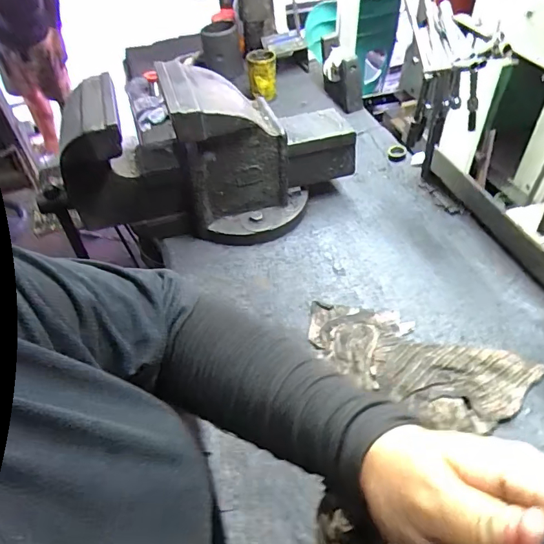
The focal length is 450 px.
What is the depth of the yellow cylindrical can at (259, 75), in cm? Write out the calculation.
Edges: (266, 49), (266, 101)
True span ≈ 14.2 cm
Apparent span = 101 - 49 = 52 px
Distance = focal length × true span / apparent span = 450 × 14.2 / 52 = 122.9 cm
